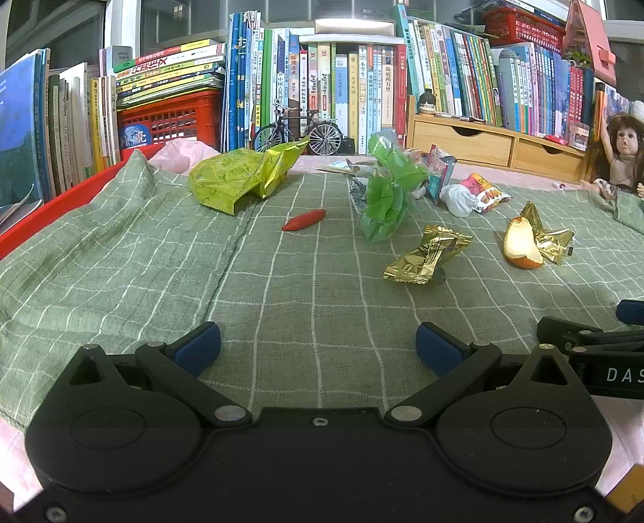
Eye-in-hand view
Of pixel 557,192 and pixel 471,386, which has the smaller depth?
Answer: Pixel 471,386
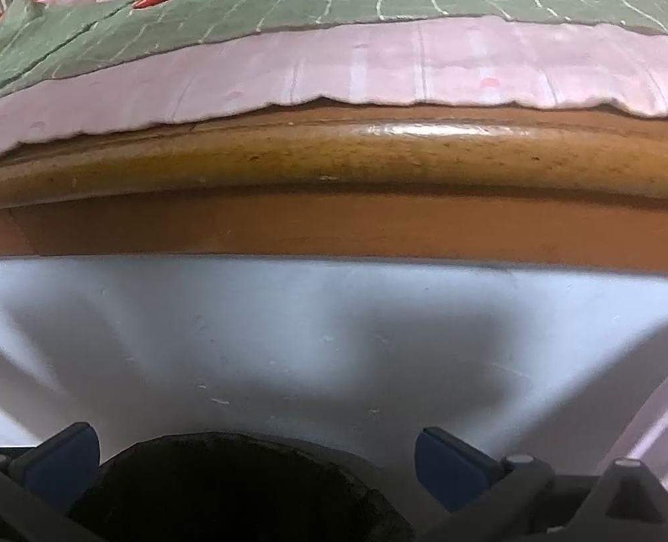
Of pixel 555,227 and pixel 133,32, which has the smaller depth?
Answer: Pixel 555,227
